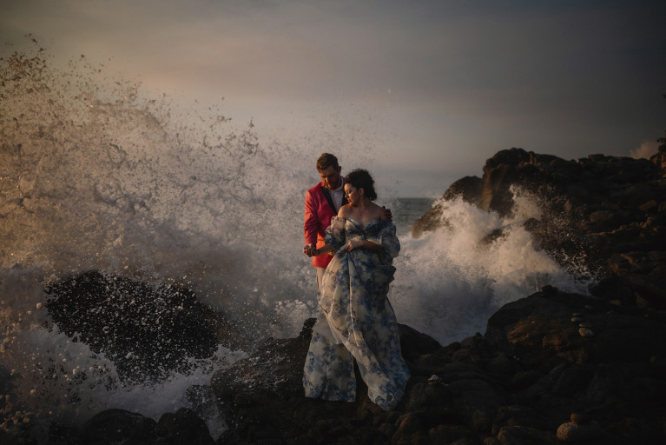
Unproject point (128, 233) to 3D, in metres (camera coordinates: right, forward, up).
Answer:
(-4.02, 7.18, -0.21)

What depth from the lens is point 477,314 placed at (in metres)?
8.09

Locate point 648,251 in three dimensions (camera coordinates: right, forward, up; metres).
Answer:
(6.94, 8.02, -0.64)

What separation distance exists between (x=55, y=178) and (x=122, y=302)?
3.05 m

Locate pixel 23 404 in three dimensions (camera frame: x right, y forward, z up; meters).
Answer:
(-3.46, 4.06, -2.03)

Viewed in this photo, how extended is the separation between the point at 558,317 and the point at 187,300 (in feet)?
18.9

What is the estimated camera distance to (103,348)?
5.14 meters

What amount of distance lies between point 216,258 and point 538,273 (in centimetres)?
732

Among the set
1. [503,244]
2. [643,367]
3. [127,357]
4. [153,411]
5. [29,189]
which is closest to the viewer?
[643,367]

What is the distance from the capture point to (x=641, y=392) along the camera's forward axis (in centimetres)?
318

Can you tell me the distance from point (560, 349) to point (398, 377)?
1.98 metres

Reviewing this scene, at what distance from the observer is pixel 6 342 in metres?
4.88

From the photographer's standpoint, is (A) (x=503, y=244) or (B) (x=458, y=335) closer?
(B) (x=458, y=335)

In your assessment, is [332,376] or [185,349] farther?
[185,349]

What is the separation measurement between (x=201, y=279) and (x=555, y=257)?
8.34 meters

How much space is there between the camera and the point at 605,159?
18641mm

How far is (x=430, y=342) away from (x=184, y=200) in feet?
19.4

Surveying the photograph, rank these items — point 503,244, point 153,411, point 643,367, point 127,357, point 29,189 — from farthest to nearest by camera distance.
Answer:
point 503,244 → point 29,189 → point 127,357 → point 153,411 → point 643,367

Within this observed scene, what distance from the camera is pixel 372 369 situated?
12.1 feet

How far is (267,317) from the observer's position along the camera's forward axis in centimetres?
670

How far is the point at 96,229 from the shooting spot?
22.9ft

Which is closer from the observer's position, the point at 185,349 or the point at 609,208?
the point at 185,349

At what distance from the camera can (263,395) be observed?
13.1 ft
